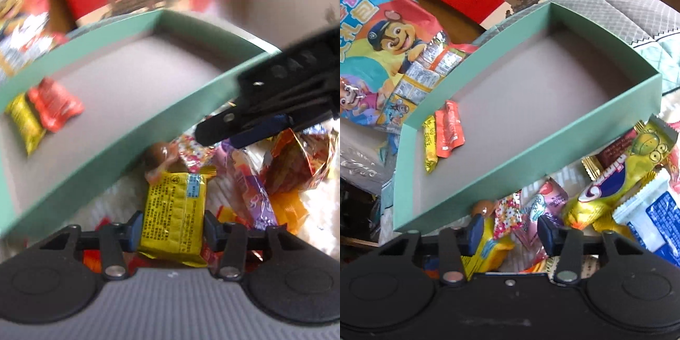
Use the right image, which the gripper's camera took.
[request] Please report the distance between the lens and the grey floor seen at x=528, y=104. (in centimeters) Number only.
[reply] 23.8
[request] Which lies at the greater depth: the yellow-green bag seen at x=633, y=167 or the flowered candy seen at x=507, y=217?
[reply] flowered candy
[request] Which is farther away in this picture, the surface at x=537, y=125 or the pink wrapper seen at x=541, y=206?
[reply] surface at x=537, y=125
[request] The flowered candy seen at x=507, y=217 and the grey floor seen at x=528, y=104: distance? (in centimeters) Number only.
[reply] 14.1
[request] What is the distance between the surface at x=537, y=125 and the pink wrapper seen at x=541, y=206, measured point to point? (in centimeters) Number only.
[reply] 9.6
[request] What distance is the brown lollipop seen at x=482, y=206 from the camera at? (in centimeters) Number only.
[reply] 20.0
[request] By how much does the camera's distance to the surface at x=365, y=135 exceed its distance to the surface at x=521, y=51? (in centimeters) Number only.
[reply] 27.0
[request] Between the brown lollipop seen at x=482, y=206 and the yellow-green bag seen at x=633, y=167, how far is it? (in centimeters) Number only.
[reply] 14.8
